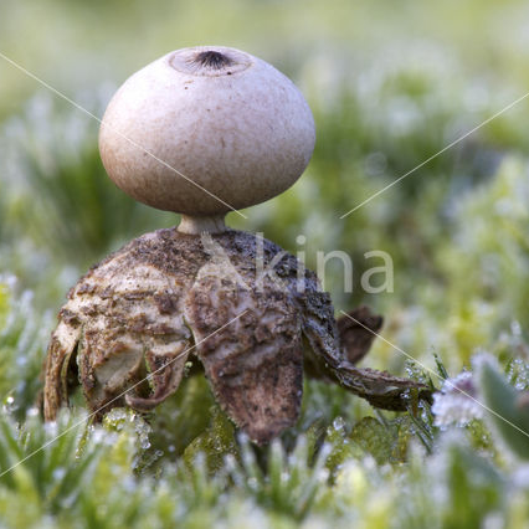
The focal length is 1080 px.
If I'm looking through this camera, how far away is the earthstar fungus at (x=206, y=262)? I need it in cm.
It's about 6.8 cm away.
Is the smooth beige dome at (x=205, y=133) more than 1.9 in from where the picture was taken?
Yes.
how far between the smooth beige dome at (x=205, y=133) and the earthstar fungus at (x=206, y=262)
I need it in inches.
Just about 0.3 in.
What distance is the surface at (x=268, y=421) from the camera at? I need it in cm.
It's 6.3 cm away.
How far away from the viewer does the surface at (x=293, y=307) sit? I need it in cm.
Somewhere near 6.7 cm.
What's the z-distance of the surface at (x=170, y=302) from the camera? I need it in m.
Depth: 0.066 m.
